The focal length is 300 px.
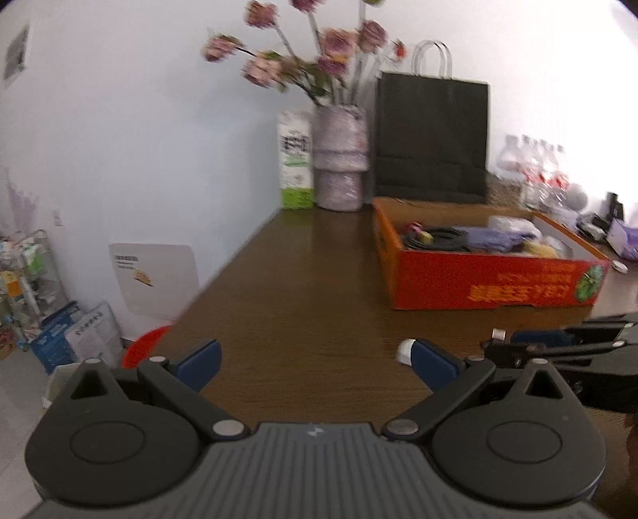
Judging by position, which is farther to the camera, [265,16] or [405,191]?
[405,191]

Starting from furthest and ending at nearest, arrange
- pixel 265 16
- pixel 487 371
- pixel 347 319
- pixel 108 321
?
pixel 108 321, pixel 265 16, pixel 347 319, pixel 487 371

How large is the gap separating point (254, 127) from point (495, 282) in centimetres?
69.1

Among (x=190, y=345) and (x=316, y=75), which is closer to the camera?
(x=190, y=345)

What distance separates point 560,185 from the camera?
1.899 feet

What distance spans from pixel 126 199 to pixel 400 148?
903mm

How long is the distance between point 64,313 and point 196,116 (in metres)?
1.15

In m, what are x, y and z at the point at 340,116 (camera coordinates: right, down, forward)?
(0.049, -0.316, 0.567)

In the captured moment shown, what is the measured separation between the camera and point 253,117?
0.71 meters

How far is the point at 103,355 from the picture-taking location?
105.6 cm

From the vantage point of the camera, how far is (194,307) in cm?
32.6

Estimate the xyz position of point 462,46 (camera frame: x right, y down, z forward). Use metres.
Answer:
(0.369, -0.560, 0.531)

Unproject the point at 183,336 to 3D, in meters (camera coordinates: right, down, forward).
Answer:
(-0.137, 0.071, 0.278)

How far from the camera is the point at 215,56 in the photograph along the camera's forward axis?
47.1 cm

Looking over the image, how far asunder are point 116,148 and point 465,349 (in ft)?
3.66

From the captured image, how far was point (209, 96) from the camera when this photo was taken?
699 mm

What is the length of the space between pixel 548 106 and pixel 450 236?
620 mm

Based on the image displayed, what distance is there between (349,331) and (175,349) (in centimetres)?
17.2

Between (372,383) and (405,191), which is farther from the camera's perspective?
(405,191)

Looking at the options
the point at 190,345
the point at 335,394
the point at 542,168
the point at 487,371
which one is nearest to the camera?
the point at 487,371

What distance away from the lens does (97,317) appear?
1066 millimetres

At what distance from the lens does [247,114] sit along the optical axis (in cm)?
71.0

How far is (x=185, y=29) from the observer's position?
1.992 feet
